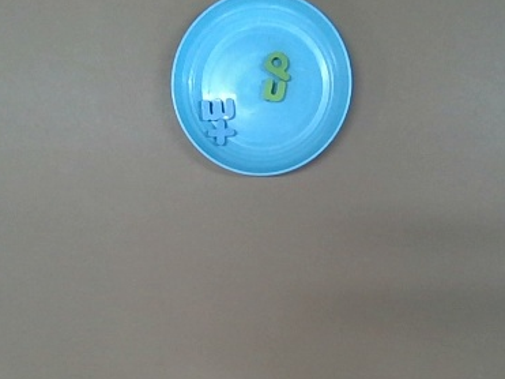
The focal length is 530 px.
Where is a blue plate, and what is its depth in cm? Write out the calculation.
Position in the image: (263, 71)
Opposite edges: (172, 83), (351, 83)
Size in pixels = 351 - 172 = 179 px
Actual size ~ 20.0 cm
Distance from the camera = focal length * actual size / size in pixels = 530 * 20.0 / 179 = 59.2 cm
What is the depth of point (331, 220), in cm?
63.0
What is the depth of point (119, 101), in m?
0.616
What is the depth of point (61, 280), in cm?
65.5
